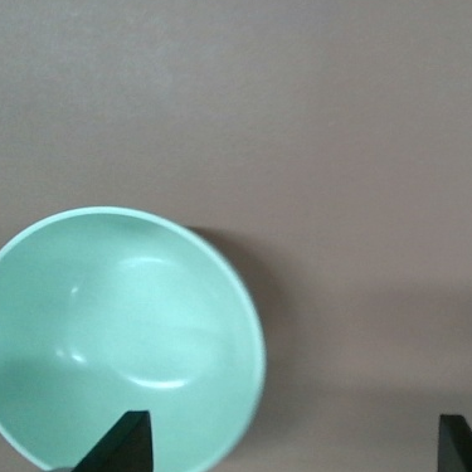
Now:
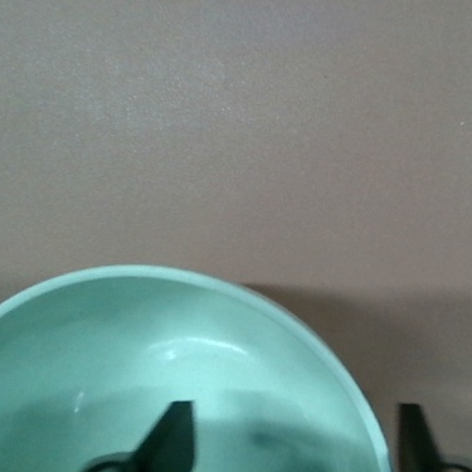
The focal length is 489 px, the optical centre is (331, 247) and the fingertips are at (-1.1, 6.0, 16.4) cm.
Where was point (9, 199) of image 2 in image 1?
[22, 162]
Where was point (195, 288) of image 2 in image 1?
[156, 225]
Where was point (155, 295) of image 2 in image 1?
[127, 225]
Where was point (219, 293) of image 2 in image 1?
[172, 231]
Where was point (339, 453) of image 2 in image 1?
[238, 346]
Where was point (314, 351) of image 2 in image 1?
[229, 282]
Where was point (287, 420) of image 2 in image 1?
[212, 318]
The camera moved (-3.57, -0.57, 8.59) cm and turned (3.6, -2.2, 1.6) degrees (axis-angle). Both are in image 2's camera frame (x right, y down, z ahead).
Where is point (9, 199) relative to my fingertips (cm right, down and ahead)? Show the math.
In image 1: (22, 162)
Lens distortion: small
Without the rotation = (22, 162) rotated by (-3.6, 2.2, -1.6) degrees = (48, 203)
Parallax in x = 48 − 9 = 39 px
Pixels from centre = 48 − 331 = -283 px
Depth = (focal length × move right − pixels from centre × move ahead) ÷ parallax = (489 × (-3.57) − (-283) × 8.59) ÷ 39 = (-1745.73 − (-2430.97)) ÷ 39 = 685.24 ÷ 39 = 17.6 cm
Right of the camera = (x − centre x) × depth ÷ focal length = (9 − 331) × 17.6 ÷ 489 = -11.6 cm
Down from the camera = (y − centre y) × depth ÷ focal length = (199 − 247) × 17.6 ÷ 489 = -1.7 cm
Offset = (right, down, depth) − fingertips = (-11.6, -1.7, 17.6) − (-1.1, 6.0, 16.4) = (-10.5, -7.7, 1.2) cm
Between the fingers? no
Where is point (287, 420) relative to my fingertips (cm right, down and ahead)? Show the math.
In image 1: (212, 318)
Lens distortion: small
Without the rotation = (212, 318) rotated by (-3.6, 2.2, -1.6) degrees = (233, 352)
Parallax in y = 352 − 420 = -68 px
Pixels from centre = 352 − 247 = 105 px
Depth = (focal length × move down − pixels from centre × move ahead) ÷ parallax = (489 × (-0.57) − 105 × 8.59) ÷ (-68) = (-278.73 − 901.95) ÷ (-68) = -1180.68 ÷ (-68) = 17.4 cm
Right of the camera = (x − centre x) × depth ÷ focal length = (287 − 331) × 17.4 ÷ 489 = -1.6 cm
Down from the camera = (y − centre y) × depth ÷ focal length = (420 − 247) × 17.4 ÷ 489 = 6.2 cm
Offset = (right, down, depth) − fingertips = (-1.6, 6.2, 17.4) − (-1.1, 6.0, 16.4) = (-0.5, 0.2, 1.0) cm
Between the fingers? maybe
